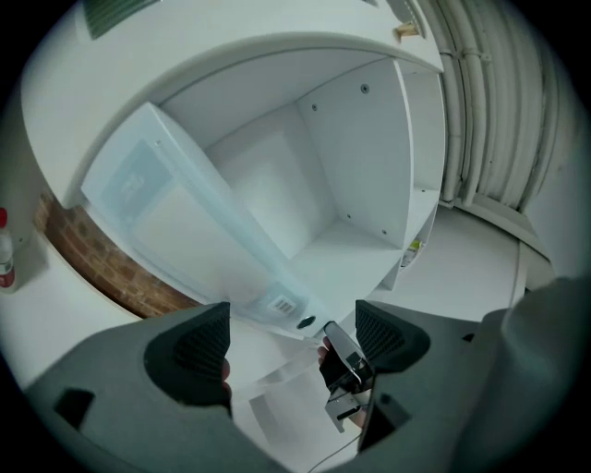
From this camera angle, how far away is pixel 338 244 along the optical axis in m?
0.416

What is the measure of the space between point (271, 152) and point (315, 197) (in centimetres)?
17.7

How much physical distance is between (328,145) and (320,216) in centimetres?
21.5

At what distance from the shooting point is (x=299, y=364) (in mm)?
438

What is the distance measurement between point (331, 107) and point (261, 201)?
0.254 metres

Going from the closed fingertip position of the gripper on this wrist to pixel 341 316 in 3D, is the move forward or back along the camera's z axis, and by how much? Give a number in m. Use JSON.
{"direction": "forward", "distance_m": 0.172}

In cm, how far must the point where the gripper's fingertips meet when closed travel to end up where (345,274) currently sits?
26.4

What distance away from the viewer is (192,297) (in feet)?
0.297

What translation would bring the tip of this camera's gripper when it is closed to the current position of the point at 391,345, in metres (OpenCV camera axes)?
(0.035, -0.003, -0.064)

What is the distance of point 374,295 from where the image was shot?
507mm

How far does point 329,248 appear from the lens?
0.420 meters

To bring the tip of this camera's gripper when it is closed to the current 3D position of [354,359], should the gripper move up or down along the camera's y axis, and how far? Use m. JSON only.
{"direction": "down", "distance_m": 0.116}

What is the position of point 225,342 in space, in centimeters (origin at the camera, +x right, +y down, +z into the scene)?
(-4.6, 7.0, 7.2)

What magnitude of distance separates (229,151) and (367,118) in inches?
10.45

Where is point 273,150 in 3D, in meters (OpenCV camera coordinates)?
(-0.051, -0.196, 0.289)

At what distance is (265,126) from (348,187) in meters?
0.246

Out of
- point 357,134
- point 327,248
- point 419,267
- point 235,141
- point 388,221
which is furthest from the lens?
point 419,267

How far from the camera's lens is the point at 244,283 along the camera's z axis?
0.104 m

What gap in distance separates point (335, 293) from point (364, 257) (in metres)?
0.123

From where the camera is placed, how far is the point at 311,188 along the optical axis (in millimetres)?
382

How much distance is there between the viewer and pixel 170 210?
0.060 metres

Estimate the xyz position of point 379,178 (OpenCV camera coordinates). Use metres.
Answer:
(0.164, -0.112, 0.241)

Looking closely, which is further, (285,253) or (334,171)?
(285,253)

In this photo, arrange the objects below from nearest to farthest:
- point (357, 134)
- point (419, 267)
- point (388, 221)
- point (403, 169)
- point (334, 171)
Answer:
1. point (403, 169)
2. point (357, 134)
3. point (388, 221)
4. point (334, 171)
5. point (419, 267)

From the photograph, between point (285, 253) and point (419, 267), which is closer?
point (285, 253)

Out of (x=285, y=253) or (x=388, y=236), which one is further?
(x=285, y=253)

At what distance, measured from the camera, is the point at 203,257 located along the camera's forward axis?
81mm
